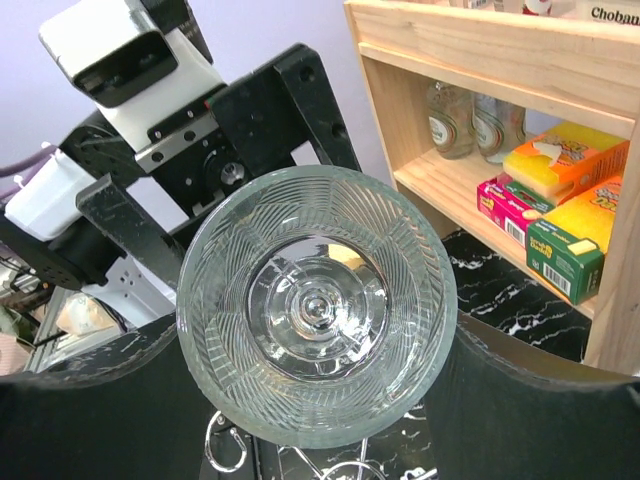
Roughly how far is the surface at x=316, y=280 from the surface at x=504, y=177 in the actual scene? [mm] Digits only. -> 477
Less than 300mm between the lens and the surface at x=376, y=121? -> no
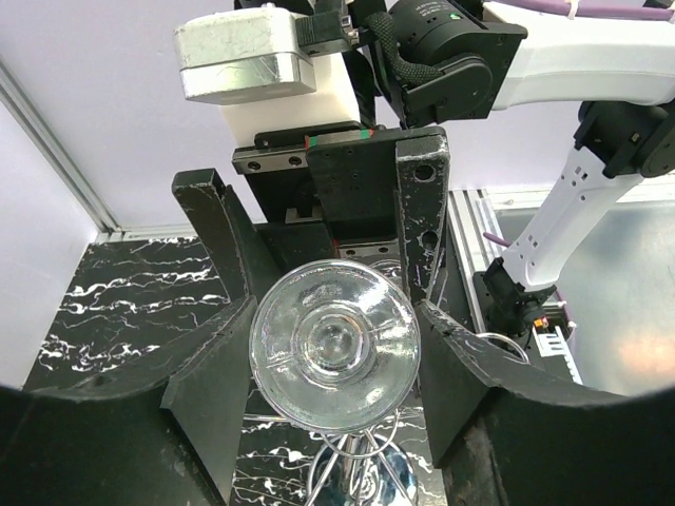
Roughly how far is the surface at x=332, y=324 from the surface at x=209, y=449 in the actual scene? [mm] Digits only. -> 53
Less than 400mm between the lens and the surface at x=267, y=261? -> yes
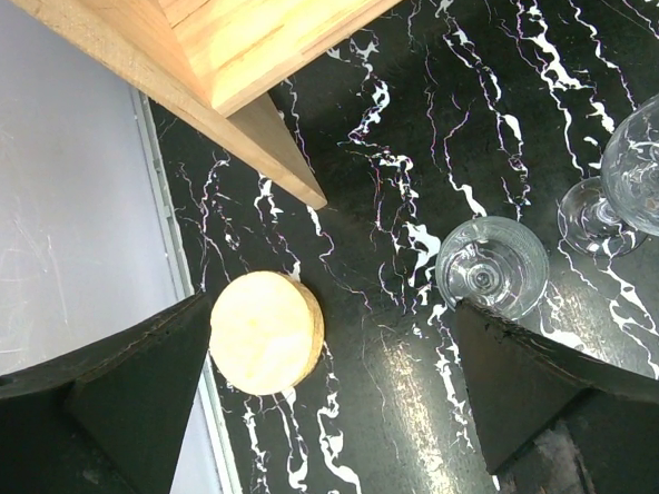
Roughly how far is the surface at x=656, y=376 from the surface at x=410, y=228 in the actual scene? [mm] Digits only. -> 226
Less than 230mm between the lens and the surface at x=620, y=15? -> no
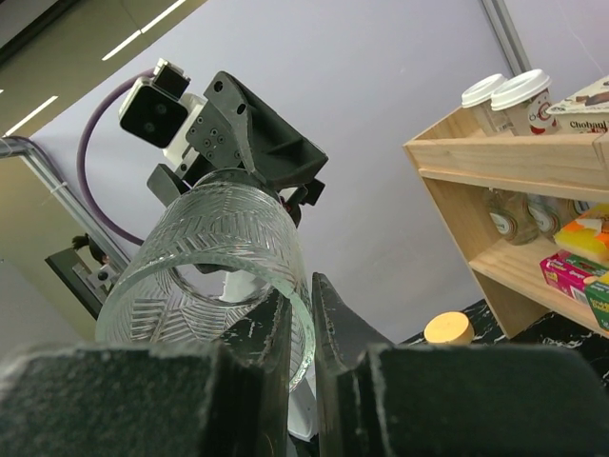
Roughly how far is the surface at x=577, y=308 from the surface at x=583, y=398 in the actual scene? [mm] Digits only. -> 584
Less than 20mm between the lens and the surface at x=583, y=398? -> no
